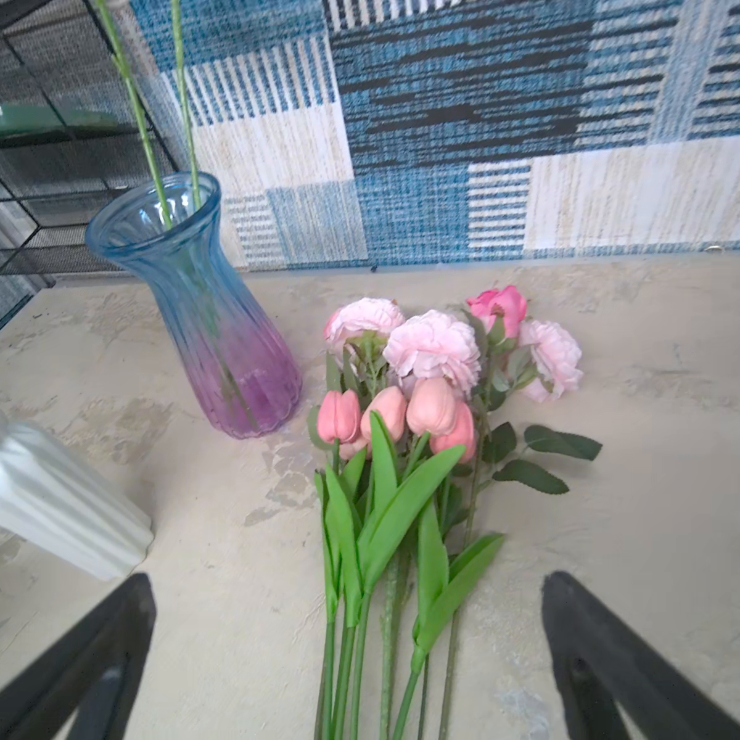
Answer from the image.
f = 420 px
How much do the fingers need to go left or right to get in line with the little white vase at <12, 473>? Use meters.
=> 0.220 to the left
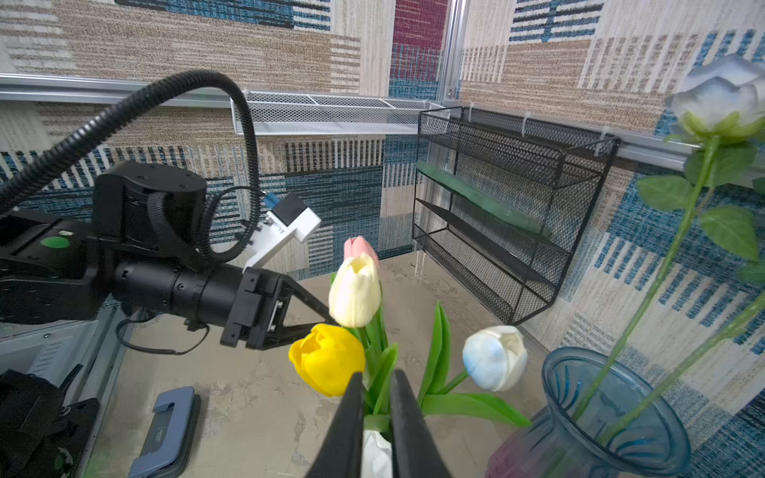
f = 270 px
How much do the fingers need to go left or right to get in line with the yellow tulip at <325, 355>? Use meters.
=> 0.028 to the left
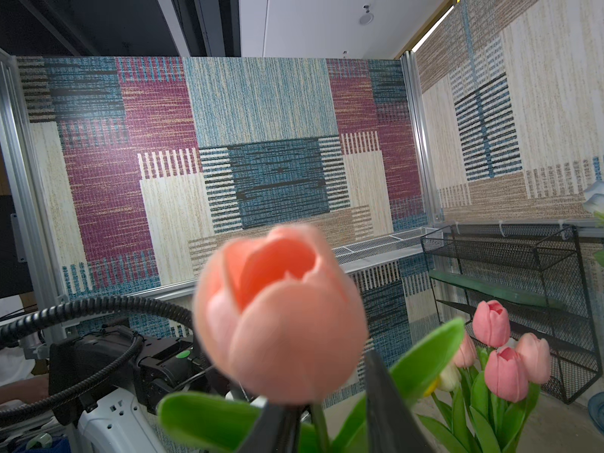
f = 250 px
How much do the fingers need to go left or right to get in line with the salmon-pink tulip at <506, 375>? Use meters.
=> 0.168 to the right
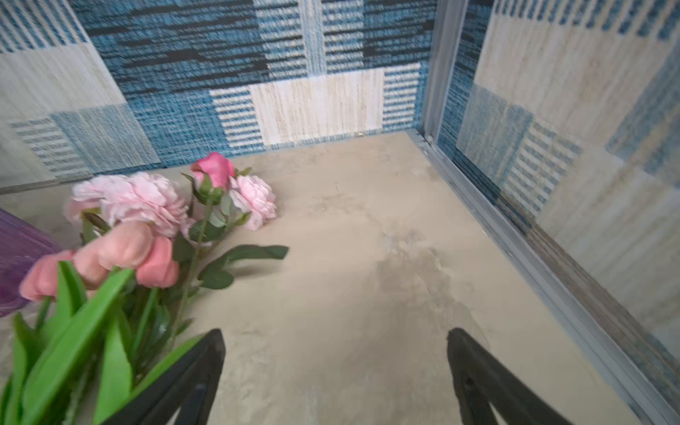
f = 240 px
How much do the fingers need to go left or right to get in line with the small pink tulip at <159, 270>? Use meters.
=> 0.167 to the left
